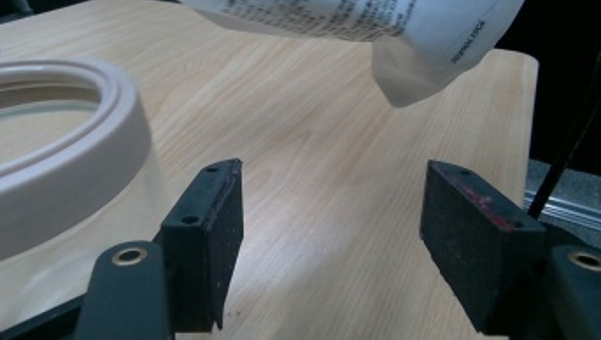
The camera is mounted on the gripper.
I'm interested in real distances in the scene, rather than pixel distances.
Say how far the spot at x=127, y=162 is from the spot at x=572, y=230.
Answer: I'd say 1.246 meters.
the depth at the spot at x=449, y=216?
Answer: 0.088 meters.
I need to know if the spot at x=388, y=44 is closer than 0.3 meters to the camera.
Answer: Yes.
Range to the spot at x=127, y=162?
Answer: About 0.096 meters.
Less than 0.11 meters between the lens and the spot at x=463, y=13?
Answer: No.
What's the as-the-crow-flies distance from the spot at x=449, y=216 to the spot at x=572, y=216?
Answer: approx 1.245 meters
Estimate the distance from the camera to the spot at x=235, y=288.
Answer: Approximately 0.162 meters.
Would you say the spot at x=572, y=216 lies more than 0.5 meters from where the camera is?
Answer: Yes.
